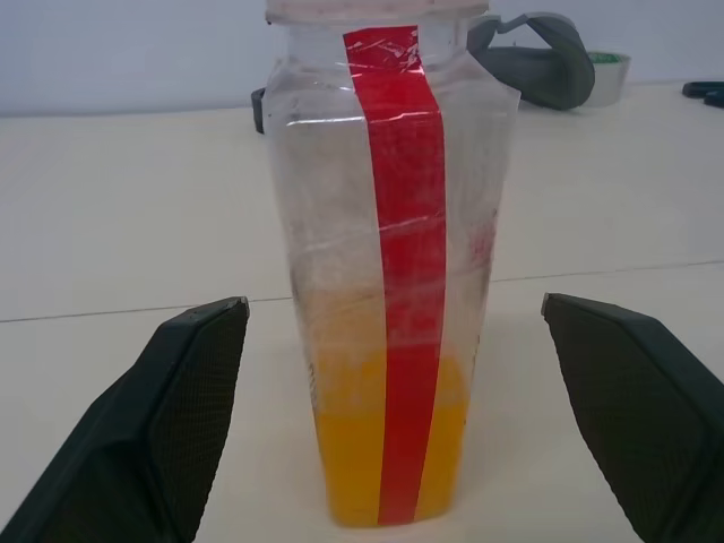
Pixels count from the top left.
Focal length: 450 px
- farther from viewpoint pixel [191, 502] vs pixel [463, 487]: pixel [463, 487]
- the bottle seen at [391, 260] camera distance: 8.7 centimetres
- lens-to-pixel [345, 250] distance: 8.6 centimetres
